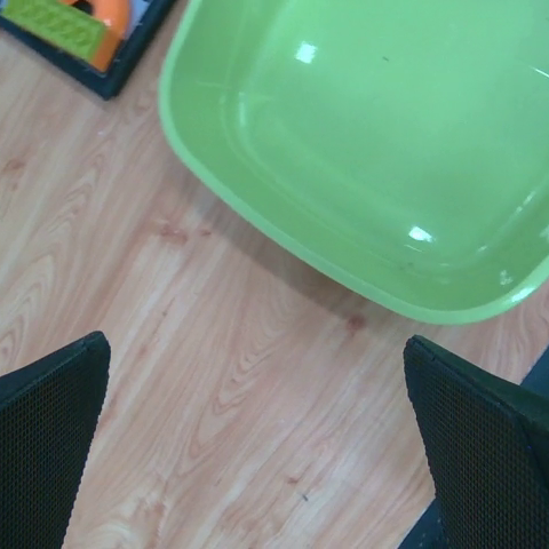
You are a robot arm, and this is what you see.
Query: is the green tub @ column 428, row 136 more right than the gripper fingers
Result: Yep
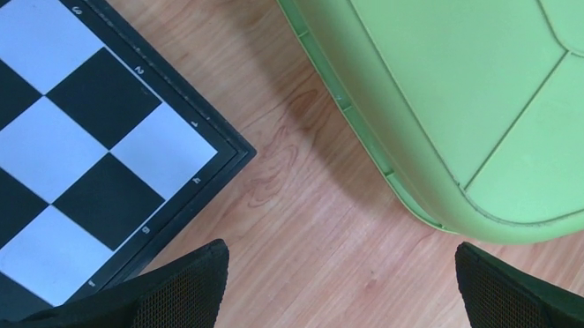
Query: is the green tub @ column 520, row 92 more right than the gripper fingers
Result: Yep
